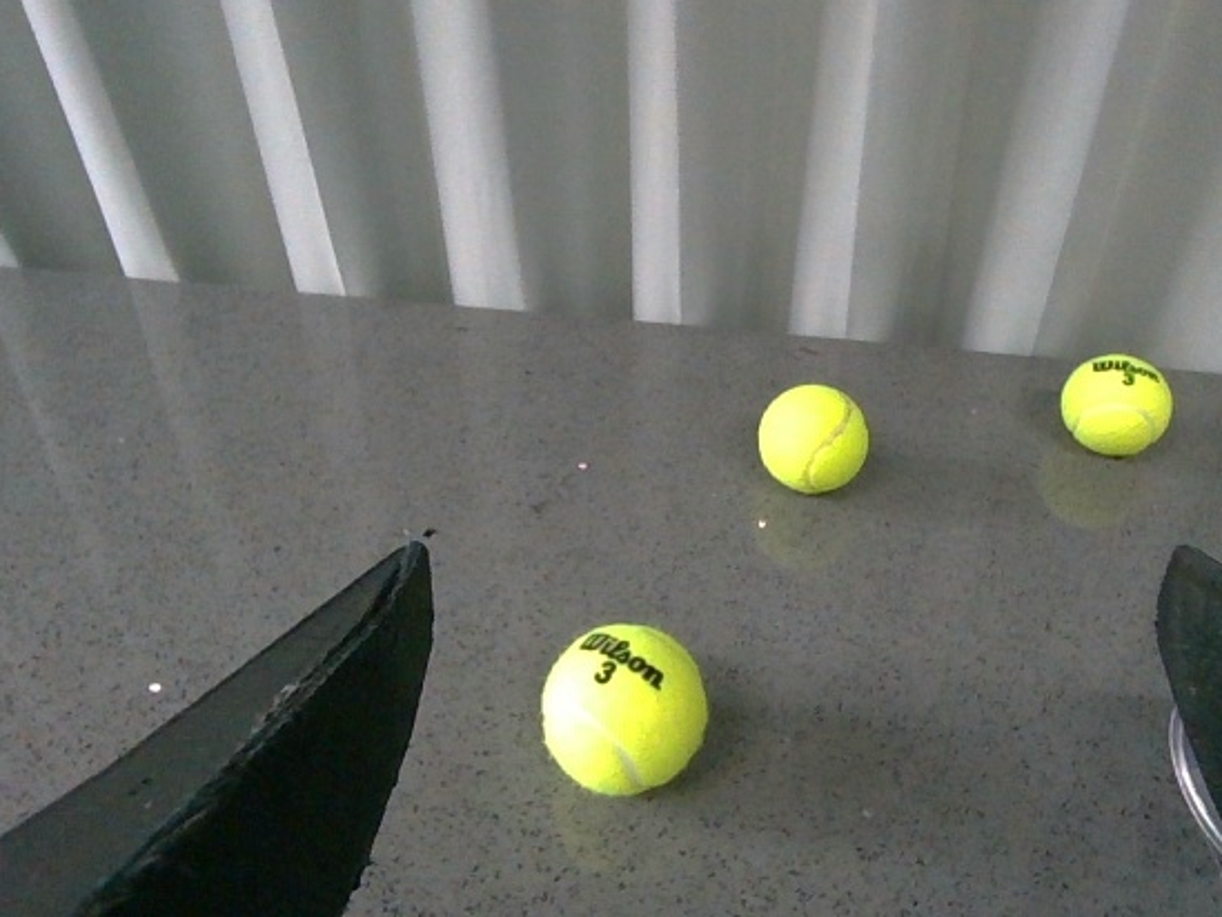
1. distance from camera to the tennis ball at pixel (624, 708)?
349 mm
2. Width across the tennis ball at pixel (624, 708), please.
68 mm
